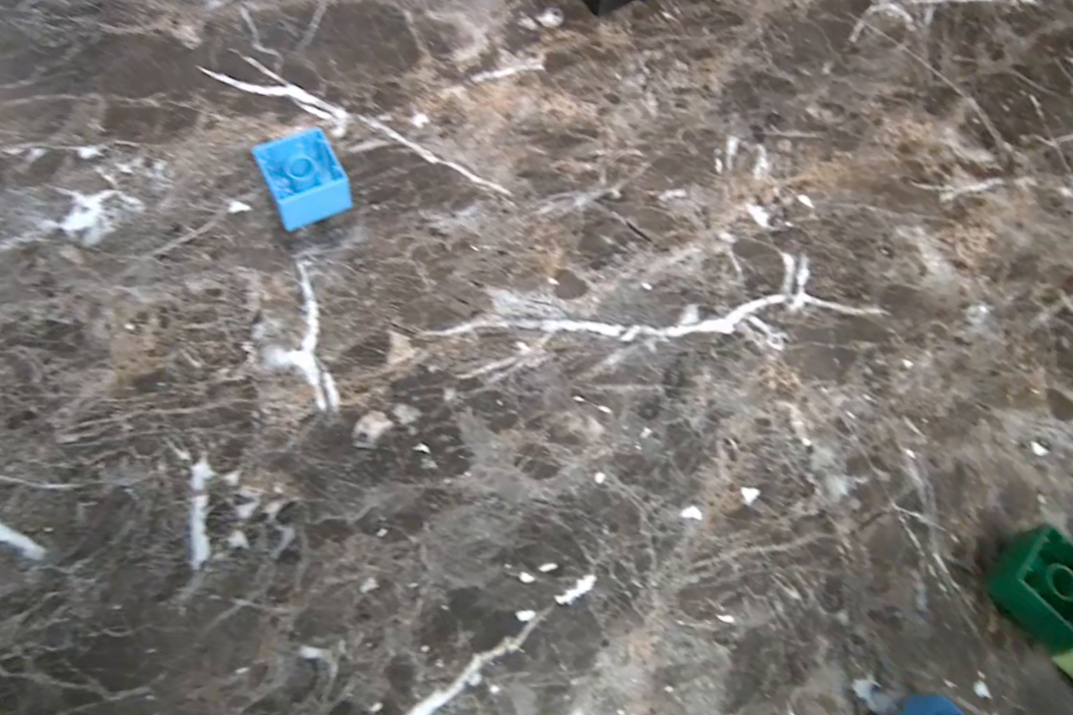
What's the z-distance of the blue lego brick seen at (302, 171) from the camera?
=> 30.9 centimetres
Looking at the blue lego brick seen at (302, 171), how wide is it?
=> 3.3 centimetres
